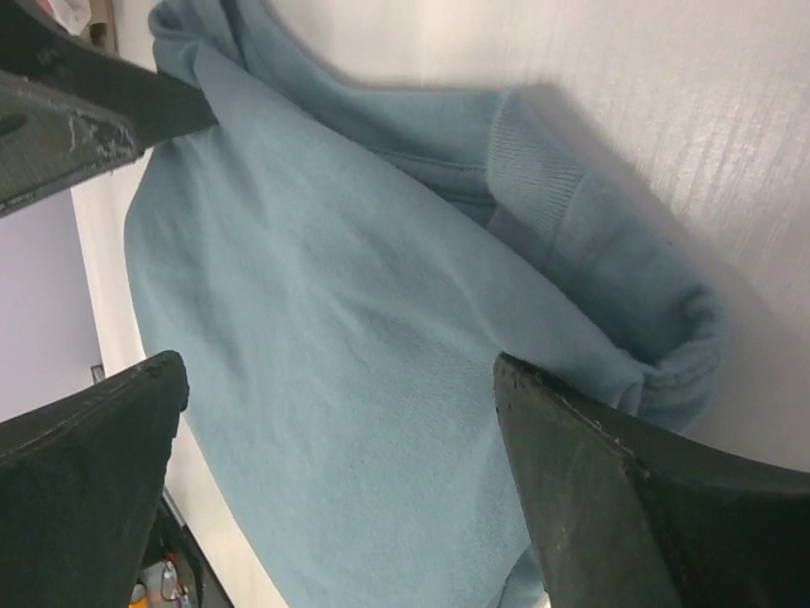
How far must I push the gripper forward so the fingertips line up with the cloth at pixel (377,237)? No need to be exact.

4 centimeters.

am I lined up on the cloth at pixel (377,237) to within 2.5 centimeters
(Y/N)

Y.

